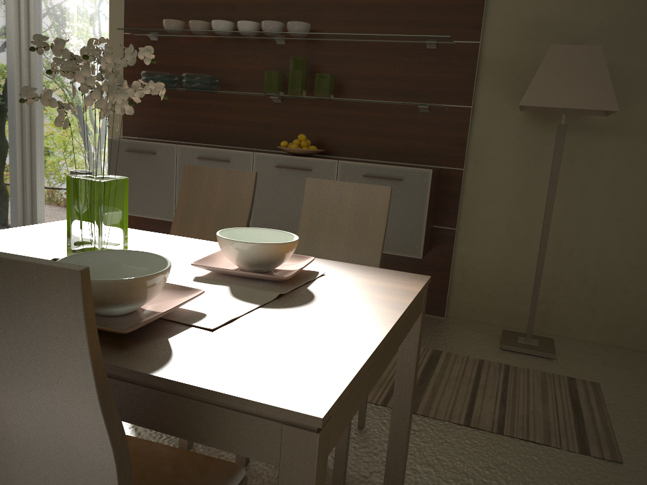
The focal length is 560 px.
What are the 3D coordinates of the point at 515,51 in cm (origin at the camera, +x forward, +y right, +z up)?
(355, 122, 121)

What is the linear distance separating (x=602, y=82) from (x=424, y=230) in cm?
127

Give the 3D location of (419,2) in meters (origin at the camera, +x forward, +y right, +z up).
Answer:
(3.67, 0.63, 1.57)

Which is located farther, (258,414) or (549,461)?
(549,461)

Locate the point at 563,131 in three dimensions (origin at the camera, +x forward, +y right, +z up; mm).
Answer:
(3227, 1381, 642)

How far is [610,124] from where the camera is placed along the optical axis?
3.44m

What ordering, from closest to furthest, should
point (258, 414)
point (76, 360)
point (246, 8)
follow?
point (76, 360) < point (258, 414) < point (246, 8)

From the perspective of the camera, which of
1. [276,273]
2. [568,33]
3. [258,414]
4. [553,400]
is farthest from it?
[568,33]

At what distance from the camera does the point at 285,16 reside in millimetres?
3984

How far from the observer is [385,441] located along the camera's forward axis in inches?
89.1

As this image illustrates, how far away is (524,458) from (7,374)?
2025 millimetres

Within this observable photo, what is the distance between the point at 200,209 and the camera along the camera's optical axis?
2424 mm

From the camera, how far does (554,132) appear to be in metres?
3.55

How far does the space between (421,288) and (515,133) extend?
94.5 inches

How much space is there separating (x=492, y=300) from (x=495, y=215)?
58 cm

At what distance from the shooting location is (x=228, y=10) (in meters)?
4.13

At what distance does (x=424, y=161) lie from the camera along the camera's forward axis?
381 centimetres

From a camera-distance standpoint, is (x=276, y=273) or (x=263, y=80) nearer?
(x=276, y=273)

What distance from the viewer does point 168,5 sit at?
169 inches

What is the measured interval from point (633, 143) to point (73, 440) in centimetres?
356

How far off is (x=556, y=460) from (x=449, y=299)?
1.77 m

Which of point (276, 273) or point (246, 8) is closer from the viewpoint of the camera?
point (276, 273)

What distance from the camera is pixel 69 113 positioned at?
4950 mm
